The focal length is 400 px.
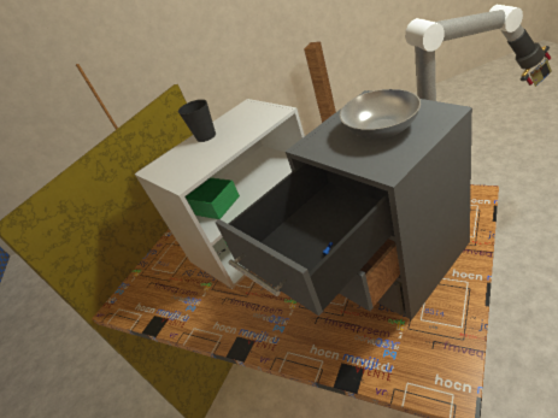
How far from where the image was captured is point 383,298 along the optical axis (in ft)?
3.38

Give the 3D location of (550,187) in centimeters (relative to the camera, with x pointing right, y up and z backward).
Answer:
(167.4, 13.4, -233.6)

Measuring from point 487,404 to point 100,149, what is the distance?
1.75 metres

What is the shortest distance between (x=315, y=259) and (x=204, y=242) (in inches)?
16.65

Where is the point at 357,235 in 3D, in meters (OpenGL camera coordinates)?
(0.151, -0.050, -0.759)

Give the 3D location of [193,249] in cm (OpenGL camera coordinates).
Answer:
(-26.7, -12.9, -130.8)

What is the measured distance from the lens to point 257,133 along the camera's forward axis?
1196mm

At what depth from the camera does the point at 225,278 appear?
1.26 m

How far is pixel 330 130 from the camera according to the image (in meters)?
0.97

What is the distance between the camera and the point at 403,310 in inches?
40.05

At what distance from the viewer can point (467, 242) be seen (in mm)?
1129

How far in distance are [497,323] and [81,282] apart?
5.715ft

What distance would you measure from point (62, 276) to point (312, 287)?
90.6 centimetres

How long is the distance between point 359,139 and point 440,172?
19.6 centimetres

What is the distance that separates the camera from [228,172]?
4.714 feet

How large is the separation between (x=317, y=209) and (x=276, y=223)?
0.11 m

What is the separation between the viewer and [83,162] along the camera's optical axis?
130.2 cm

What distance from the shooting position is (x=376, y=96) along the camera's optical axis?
95.0 centimetres
